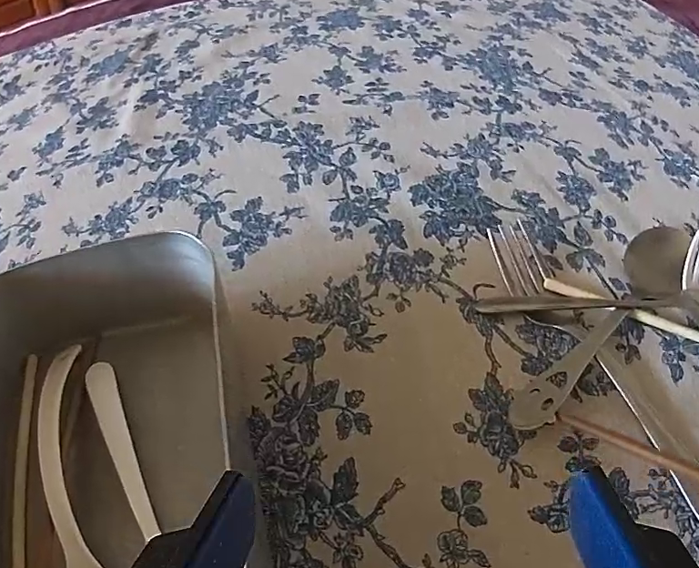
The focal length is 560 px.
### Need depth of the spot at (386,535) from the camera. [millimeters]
189 mm.

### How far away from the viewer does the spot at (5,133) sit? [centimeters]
41.8 cm.

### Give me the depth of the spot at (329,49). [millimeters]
467 mm.

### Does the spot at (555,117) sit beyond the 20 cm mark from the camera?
Yes.

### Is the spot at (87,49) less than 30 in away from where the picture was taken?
Yes.

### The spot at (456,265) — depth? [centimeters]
28.0 cm.

